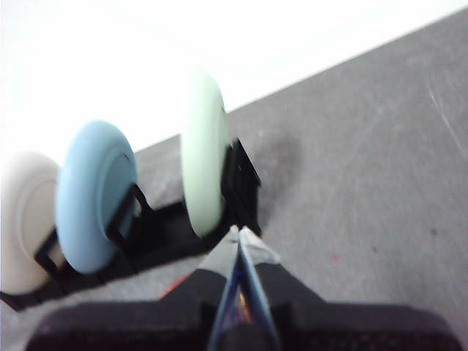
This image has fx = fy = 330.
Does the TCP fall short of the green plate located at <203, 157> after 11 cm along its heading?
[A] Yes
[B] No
A
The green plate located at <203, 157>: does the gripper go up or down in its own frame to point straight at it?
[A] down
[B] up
A
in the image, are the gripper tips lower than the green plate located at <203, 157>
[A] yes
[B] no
A
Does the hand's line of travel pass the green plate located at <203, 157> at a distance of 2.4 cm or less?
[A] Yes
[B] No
B
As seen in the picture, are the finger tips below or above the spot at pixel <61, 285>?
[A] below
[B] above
B
